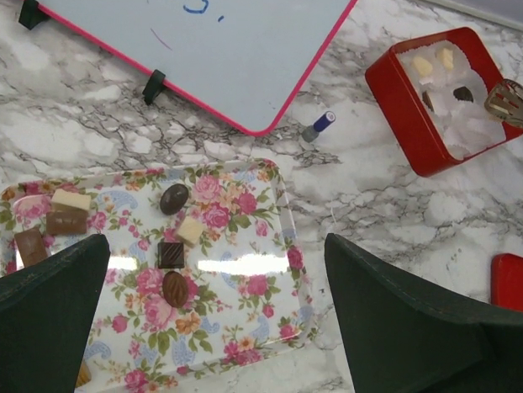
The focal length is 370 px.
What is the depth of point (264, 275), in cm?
40.4
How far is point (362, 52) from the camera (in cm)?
54.9
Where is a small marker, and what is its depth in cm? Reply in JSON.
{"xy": [309, 134], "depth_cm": 46.1}
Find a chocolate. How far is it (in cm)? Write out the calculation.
Pixel: (176, 195)
Endpoints: (164, 213), (183, 185)
Span in pixels = sqrt((183 - 164)^2 + (213 - 185)^2) = 34 px
True span: about 3.6 cm
Distance = focal length * true span / span in pixels = 370 * 3.6 / 34 = 39.2 cm
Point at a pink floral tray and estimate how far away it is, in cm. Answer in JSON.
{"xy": [159, 344], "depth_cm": 35.3}
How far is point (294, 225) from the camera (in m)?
0.435
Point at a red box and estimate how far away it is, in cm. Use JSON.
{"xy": [401, 104], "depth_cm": 49.5}
